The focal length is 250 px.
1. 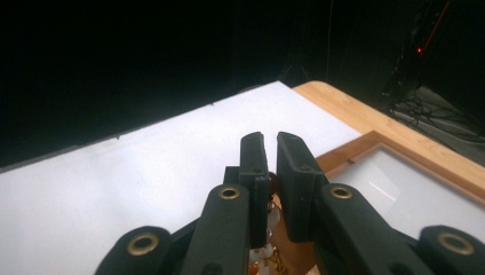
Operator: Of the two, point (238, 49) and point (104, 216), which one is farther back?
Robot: point (238, 49)
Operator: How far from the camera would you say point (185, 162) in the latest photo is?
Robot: around 10.4 inches
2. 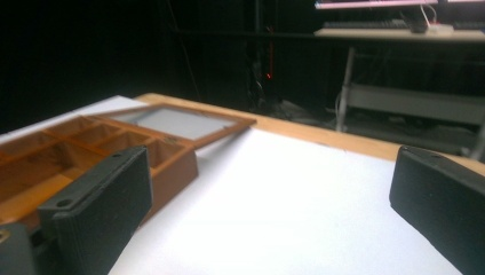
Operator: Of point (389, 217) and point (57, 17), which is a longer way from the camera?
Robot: point (57, 17)
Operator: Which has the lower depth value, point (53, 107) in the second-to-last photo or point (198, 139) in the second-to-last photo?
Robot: point (198, 139) in the second-to-last photo
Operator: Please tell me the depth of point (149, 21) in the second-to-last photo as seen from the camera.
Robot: around 37.3 inches
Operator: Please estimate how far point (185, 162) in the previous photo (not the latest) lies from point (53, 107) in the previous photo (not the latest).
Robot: around 36.3 inches
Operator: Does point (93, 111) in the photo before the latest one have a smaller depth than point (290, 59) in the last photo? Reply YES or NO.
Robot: YES
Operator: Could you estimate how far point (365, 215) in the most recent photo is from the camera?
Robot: around 11.4 inches
